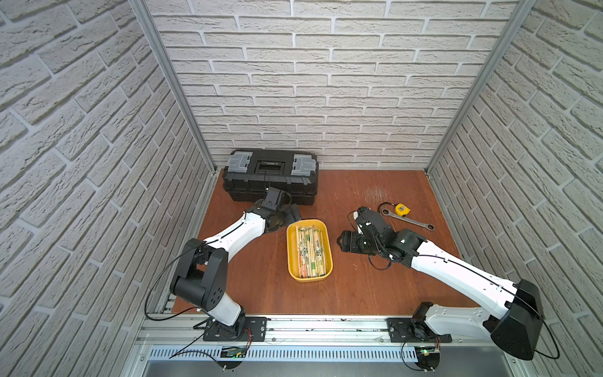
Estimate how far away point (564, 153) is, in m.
0.597
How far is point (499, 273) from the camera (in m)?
0.811
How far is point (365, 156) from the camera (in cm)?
121.5
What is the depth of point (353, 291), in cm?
84.3
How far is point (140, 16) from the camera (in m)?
0.719
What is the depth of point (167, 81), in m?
0.873
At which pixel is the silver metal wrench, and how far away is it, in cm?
(386, 211), 105.3 cm
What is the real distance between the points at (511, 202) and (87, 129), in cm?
124.4
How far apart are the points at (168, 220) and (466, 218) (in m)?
1.234
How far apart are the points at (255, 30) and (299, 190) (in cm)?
59.7
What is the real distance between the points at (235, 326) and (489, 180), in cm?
100.7
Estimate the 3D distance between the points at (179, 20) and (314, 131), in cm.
63.7
